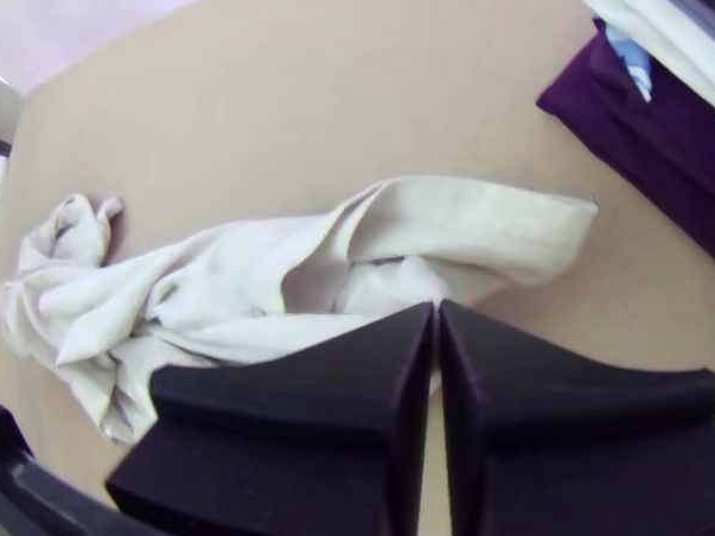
(1) depth of the point at (659,523)
Solution: ~2.5 cm
(2) Estimate depth: the point at (442,127).
Solution: ~25.5 cm
(3) Determine whether the point at (345,78) is located at a distance greater than 10 cm from the camera. Yes or no?
Solution: yes
